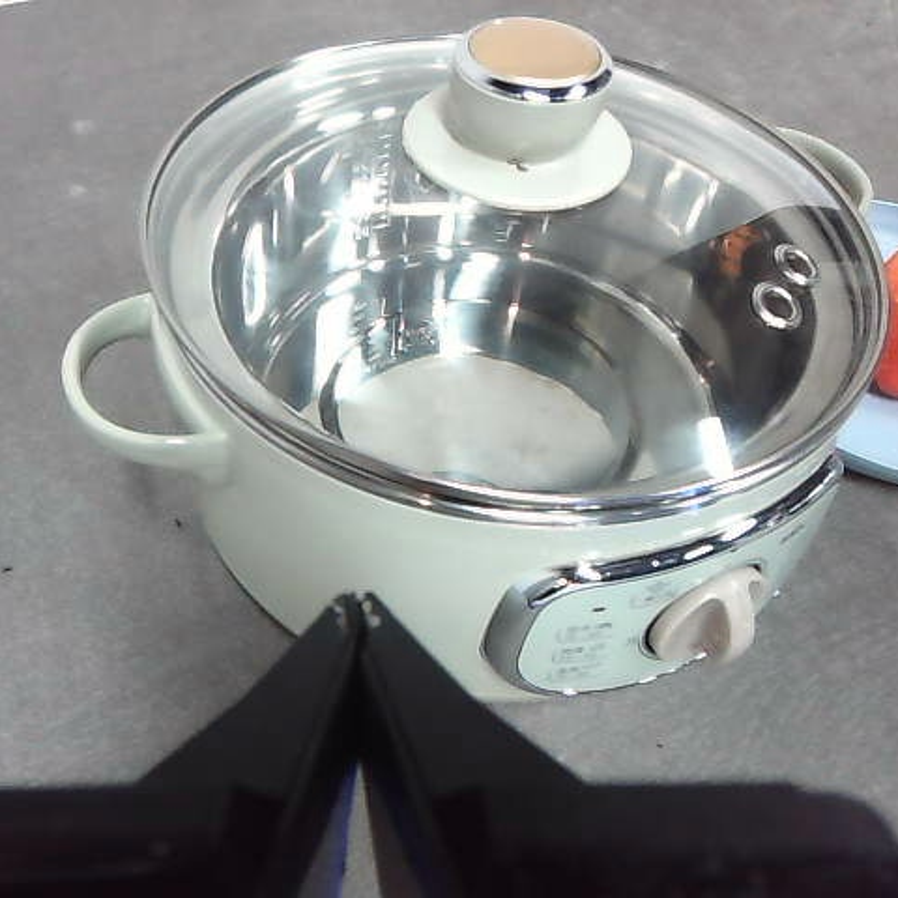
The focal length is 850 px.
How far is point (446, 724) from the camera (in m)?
0.089
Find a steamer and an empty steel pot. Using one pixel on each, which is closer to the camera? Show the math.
Steamer: at (363, 543), depth: about 24.5 cm
Empty steel pot: at (472, 403), depth: about 37.3 cm
Depths: 24.5 < 37.3
Closer to the camera: steamer
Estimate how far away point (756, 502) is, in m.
0.233
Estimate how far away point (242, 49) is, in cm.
62.1
